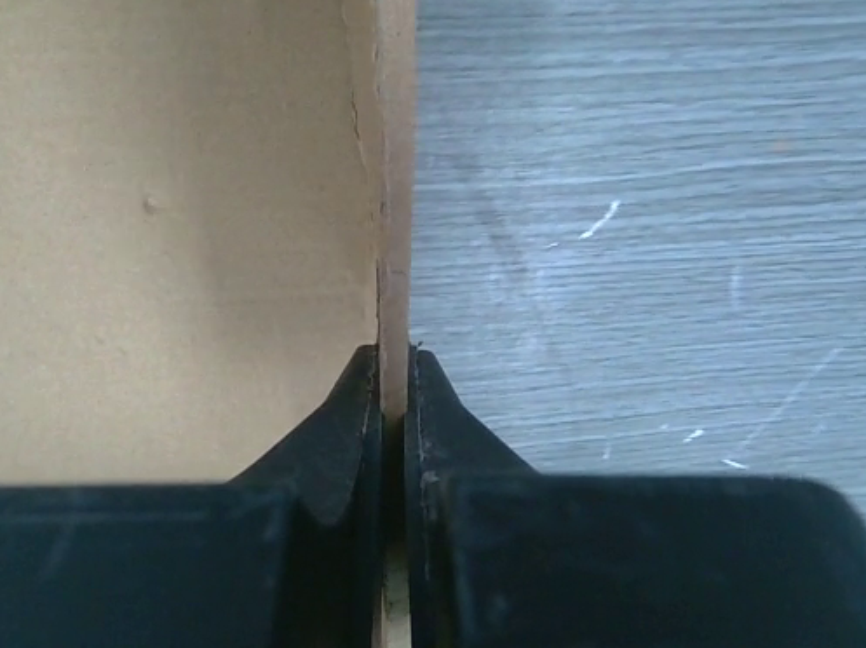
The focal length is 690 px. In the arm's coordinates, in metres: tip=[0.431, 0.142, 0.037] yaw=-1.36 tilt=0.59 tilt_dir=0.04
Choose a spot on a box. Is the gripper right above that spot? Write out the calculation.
Box: at (135, 60)
Spot straight below the gripper: (384, 327)
Offset right in the image ≈ -0.051 m
Offset up in the image ≈ 0.062 m
Image right, in the arm's axes = (cos(yaw), sin(yaw)) = (cos(-1.36), sin(-1.36)) = (0.209, -0.978)
Image up, in the arm's axes = (-sin(yaw), cos(yaw)) = (0.978, 0.209)
Move = offset right × image right + offset up × image up = -0.051 × (0.209, -0.978) + 0.062 × (0.978, 0.209) = (0.050, 0.063) m
New position = tip + move = (0.431, 0.142) + (0.050, 0.063) = (0.481, 0.205) m
Distance to move = √(0.050² + 0.063²) = 0.080 m
Lined up (within 0.02 m)? 0.080 ≥ 0.02, so no
